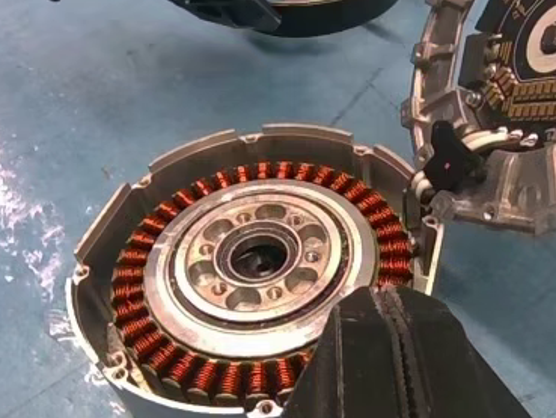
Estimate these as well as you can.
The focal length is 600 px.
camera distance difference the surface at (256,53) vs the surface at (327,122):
4.9cm.
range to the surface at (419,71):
17.6cm.
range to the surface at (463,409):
6.5cm.
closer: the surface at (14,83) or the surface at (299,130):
The surface at (299,130).
